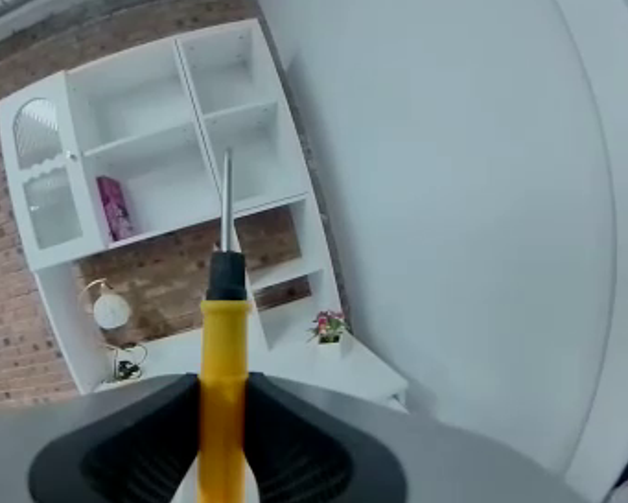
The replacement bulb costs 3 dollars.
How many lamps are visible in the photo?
One lamp.
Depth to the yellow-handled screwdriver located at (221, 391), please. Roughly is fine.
4in.
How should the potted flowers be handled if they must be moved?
They should be lifted gently by the pot and kept upright, so that the blooms are not crushed.
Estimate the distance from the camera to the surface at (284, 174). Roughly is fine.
42in.
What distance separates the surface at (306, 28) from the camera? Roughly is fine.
35in.
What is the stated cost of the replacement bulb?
The replacement bulb costs 3 dollars.
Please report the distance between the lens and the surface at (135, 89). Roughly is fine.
35in.
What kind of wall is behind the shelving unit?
The wall behind the shelving unit is made of brownish brick.
